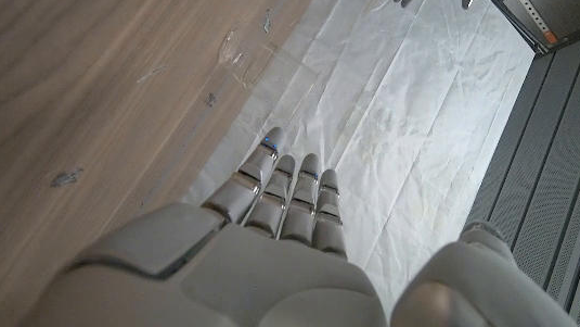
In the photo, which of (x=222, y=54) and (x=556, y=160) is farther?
(x=556, y=160)

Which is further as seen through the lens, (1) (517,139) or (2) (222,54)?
(1) (517,139)

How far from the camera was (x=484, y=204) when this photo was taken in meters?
1.492

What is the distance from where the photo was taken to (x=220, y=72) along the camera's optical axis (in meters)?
0.390

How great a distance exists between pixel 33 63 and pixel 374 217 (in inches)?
30.23

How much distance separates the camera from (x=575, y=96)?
1353mm

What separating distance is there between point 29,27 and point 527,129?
7.238 feet

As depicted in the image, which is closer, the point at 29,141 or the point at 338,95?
the point at 29,141

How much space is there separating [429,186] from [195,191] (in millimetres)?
754

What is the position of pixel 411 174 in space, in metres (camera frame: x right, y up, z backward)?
(0.420, -0.035, -0.791)

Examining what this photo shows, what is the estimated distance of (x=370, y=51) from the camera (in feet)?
2.619

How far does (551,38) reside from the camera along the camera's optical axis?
5.409 ft

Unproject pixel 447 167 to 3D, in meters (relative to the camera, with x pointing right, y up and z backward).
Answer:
(0.569, -0.015, -0.820)

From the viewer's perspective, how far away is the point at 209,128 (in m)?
0.517

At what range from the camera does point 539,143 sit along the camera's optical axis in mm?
1384

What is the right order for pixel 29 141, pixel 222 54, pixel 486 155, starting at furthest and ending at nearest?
pixel 486 155 → pixel 222 54 → pixel 29 141

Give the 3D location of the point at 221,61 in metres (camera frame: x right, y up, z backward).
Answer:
(-0.094, 0.131, -0.364)

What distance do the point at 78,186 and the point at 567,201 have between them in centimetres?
184.8

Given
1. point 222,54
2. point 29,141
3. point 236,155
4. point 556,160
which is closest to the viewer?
point 29,141

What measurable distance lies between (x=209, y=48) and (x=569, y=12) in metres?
2.429

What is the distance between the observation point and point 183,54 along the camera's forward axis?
263 mm

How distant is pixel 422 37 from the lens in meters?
0.843

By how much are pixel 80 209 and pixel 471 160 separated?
1.058 meters
